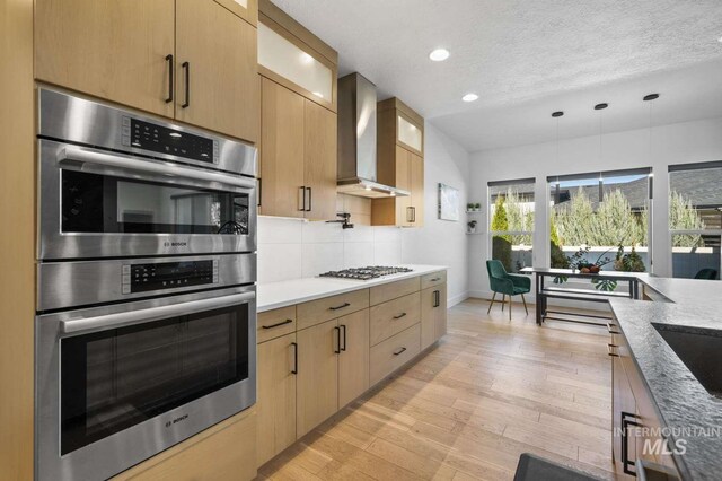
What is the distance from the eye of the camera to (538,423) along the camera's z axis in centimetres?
222

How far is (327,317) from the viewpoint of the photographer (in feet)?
6.84

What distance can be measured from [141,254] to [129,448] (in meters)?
0.67

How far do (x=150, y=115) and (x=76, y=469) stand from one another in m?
1.20

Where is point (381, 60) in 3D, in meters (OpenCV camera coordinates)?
(0.18, -1.59, 2.86)

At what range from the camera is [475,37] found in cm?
253

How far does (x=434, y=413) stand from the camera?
2.34m

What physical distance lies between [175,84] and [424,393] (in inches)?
103

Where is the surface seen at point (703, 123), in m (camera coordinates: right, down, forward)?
(5.06, -1.73, 4.78)

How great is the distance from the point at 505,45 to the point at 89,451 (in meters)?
3.45

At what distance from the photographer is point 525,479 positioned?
0.95 meters

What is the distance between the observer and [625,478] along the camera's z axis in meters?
1.61

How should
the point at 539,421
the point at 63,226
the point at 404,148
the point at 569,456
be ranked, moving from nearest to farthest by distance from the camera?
the point at 63,226, the point at 569,456, the point at 539,421, the point at 404,148

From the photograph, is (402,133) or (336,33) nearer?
(336,33)

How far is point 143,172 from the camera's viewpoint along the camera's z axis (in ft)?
3.75

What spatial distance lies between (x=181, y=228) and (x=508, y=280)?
4.82 m

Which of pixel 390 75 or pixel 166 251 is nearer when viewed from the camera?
pixel 166 251

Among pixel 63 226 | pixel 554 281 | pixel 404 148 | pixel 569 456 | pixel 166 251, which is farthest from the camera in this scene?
pixel 554 281

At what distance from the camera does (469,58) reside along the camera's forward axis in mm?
2822

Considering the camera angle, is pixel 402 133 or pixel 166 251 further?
pixel 402 133

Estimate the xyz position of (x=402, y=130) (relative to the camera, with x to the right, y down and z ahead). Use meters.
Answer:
(0.47, -1.27, 3.72)

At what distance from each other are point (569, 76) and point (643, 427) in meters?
3.33

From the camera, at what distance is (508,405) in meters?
2.46
